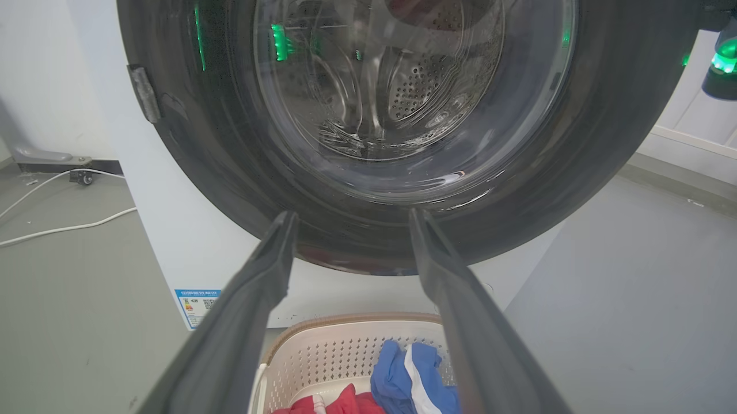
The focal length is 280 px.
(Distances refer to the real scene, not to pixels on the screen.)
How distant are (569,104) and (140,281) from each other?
0.815m

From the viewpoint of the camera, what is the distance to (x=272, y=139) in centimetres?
31.1

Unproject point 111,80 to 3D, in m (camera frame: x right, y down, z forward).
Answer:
(-0.234, -0.110, 0.253)

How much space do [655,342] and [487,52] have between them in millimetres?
769

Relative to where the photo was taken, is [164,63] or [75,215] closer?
[164,63]

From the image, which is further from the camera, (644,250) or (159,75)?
(644,250)

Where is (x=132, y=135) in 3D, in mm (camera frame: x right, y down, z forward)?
(-238, -65, 285)

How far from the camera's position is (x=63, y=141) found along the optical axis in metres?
0.828

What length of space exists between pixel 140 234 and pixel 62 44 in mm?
530

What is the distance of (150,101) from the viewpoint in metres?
0.237

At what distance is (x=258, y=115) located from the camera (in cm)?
29.4

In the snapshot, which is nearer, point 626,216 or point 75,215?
point 75,215

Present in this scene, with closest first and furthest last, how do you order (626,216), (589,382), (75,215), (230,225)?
(230,225) < (589,382) < (75,215) < (626,216)

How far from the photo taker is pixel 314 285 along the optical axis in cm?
45.0

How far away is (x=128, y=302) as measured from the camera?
0.555 meters

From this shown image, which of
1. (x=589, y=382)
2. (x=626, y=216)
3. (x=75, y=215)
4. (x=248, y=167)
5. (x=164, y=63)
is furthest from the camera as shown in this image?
(x=626, y=216)

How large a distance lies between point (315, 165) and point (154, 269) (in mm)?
536

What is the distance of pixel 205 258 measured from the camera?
39.3 cm

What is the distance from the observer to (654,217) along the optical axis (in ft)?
3.393

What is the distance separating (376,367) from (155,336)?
1.332 ft

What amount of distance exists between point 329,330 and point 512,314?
0.447 metres

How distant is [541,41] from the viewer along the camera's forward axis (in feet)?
0.957

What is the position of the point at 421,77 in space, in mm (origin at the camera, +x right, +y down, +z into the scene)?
(67, -143, 332)
